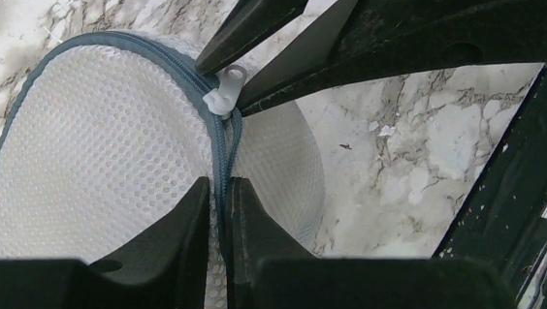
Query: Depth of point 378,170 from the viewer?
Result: 0.311m.
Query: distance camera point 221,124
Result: 0.145m.
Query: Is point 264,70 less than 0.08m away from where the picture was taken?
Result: No.
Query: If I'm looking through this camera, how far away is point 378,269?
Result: 0.035m.
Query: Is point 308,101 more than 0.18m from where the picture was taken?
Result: Yes.
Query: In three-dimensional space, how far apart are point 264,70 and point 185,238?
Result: 0.077m.
